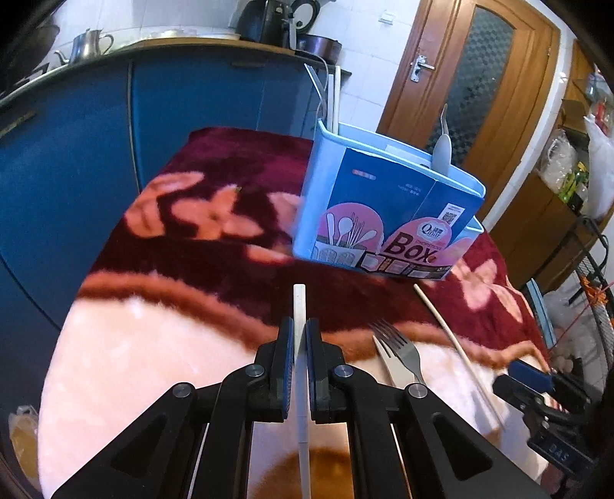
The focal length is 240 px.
distance from the spot at pixel [113, 361] to the utensil box @ [383, 199] is roughly 22.0cm
distance from the fork @ [399, 345] to the white chopstick @ [299, 303] is roughly 9.6cm
distance from the spot at pixel [357, 275] to the spot at pixel [122, 318] is roughly 20.1cm
distance from the spot at pixel [431, 80] to the spot at pixel [337, 404] is roughly 146.4cm
distance from the spot at pixel [241, 141] to the spot at pixel [422, 336] is roughly 39.2cm
Of the two, the white chopstick @ [299, 303] and the fork @ [399, 345], the one nearest the camera is the white chopstick.
The estimated depth of the utensil box @ [383, 199] from the camera is 15.5cm.
The range from the camera to the spot at pixel [357, 275] is 21.3cm.
